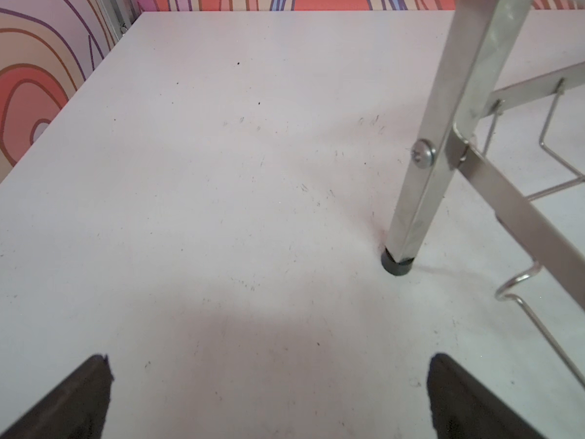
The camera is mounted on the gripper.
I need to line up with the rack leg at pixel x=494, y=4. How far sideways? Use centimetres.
right: 5.6
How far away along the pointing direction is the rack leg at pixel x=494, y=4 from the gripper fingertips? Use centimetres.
2.8
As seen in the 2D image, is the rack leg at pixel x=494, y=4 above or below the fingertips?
above
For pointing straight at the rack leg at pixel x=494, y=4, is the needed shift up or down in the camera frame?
up
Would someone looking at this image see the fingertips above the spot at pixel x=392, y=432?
yes
